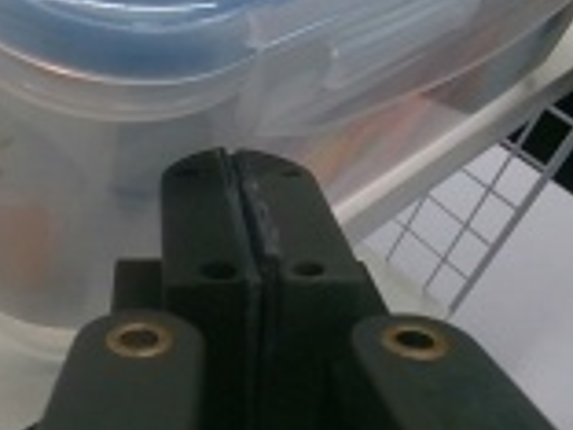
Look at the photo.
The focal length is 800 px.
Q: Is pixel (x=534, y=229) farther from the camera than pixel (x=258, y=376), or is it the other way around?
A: pixel (x=534, y=229)
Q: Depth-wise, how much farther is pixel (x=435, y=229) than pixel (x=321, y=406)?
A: 420 millimetres
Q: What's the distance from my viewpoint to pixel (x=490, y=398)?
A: 70 millimetres
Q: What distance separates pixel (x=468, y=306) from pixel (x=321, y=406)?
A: 395 millimetres
